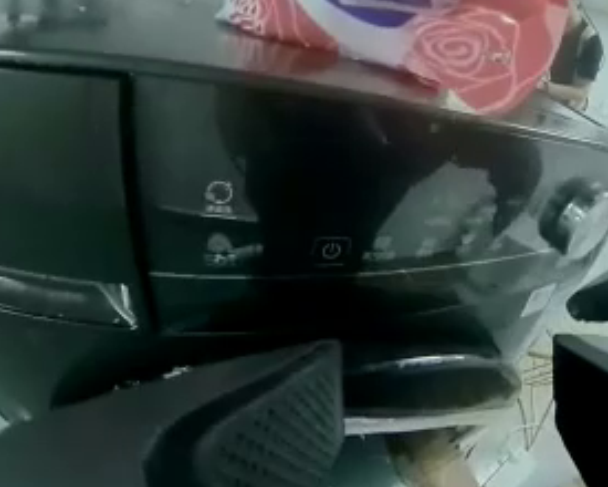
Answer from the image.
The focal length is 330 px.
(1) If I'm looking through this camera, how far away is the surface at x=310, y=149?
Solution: It's 137 mm away.
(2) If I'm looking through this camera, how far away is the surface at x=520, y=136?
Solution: It's 144 mm away.
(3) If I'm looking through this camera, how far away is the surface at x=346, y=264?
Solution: It's 179 mm away.
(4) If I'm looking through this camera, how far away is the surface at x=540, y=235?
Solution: It's 199 mm away.
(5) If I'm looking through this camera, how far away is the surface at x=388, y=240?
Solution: It's 173 mm away.
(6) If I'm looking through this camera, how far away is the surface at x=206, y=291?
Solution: It's 178 mm away.
